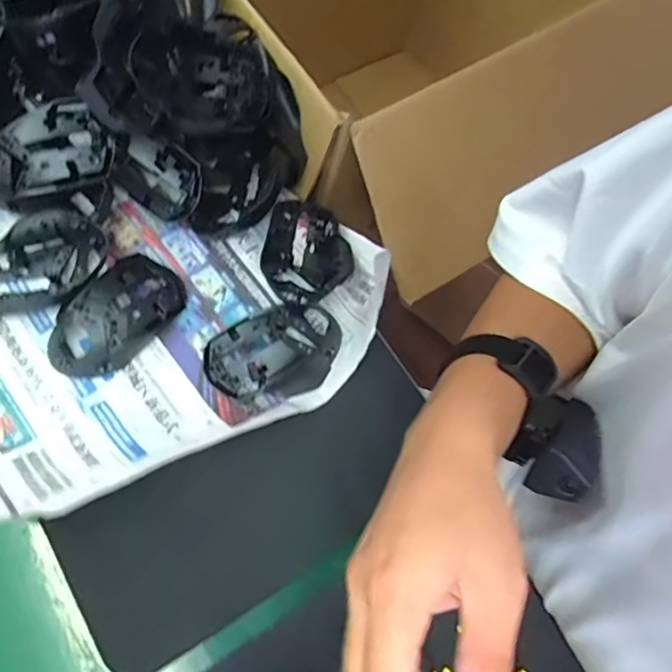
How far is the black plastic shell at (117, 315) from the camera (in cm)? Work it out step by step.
Edge pixels: (57, 370), (167, 266)
True size ≈ 12.0 cm
Size in pixels = √((167 - 57)² + (370 - 266)²) = 151 px
Focal length ≈ 520 px
Depth = focal length · true size / size in pixels = 520 · 12.0 / 151 = 41.3 cm
